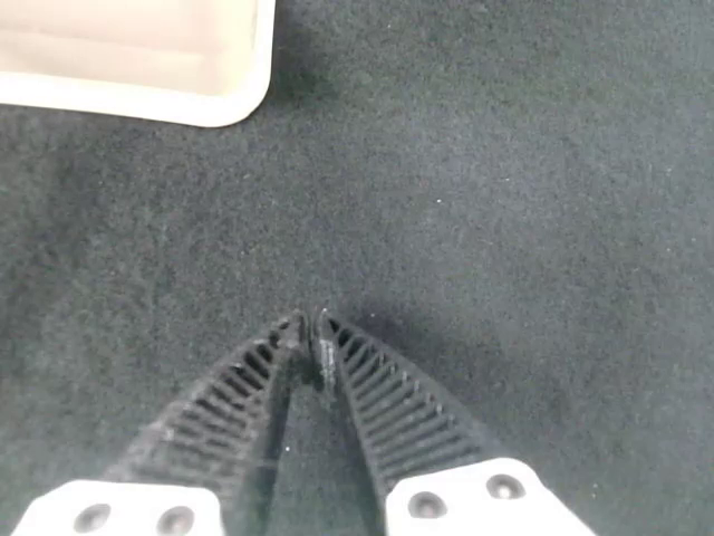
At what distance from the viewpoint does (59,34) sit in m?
0.11

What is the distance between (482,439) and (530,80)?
123mm

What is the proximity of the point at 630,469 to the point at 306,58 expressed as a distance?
0.16m

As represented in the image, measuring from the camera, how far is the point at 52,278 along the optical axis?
131 millimetres

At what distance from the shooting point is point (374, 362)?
4.23 inches

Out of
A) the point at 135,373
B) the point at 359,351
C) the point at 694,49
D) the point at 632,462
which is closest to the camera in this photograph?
the point at 359,351

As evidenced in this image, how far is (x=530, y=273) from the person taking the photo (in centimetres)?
15.5

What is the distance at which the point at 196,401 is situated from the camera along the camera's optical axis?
9.4 centimetres

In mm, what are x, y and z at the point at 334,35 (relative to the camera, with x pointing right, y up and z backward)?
(-5, 68, -155)

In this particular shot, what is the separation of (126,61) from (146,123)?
0.02 meters

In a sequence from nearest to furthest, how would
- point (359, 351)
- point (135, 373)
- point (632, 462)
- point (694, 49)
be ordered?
point (359, 351), point (135, 373), point (632, 462), point (694, 49)

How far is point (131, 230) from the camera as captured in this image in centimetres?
13.6

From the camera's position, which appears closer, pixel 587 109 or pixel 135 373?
pixel 135 373

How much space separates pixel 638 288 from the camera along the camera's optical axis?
0.16 meters

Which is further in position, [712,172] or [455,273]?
[712,172]

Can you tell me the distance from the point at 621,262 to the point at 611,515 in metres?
0.08

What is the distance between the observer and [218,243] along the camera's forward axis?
140 mm

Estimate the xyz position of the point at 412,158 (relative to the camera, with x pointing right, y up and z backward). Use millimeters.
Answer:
(19, 31, -153)

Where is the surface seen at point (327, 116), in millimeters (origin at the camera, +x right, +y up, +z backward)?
(-7, 43, -150)

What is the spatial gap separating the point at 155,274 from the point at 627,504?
0.15 m

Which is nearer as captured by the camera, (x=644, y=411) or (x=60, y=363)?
(x=60, y=363)

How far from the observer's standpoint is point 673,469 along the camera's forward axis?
154mm

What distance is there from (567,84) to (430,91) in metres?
0.05
